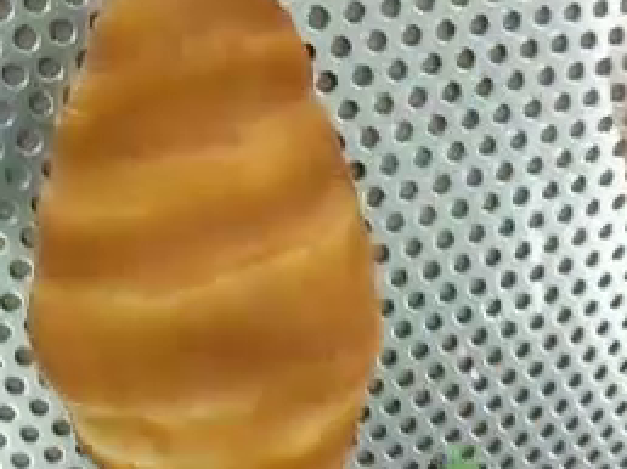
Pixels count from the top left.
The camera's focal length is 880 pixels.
Which has the larger depth value, pixel 1,83 or pixel 465,171? Reply in plain English. Probably pixel 465,171.
Which is closer: pixel 591,421, pixel 156,343? Reply in plain English. Pixel 156,343 is in front.
camera to pixel 176,380 distance pls
Reply in plain English. 152 millimetres.
How far away does pixel 533,377 sit from the point where this was shot? Reply in plain English. Maybe 231 millimetres.
I'd like the distance from the camera to pixel 331,183. Reply in plain English. Roughly 161 millimetres from the viewpoint.
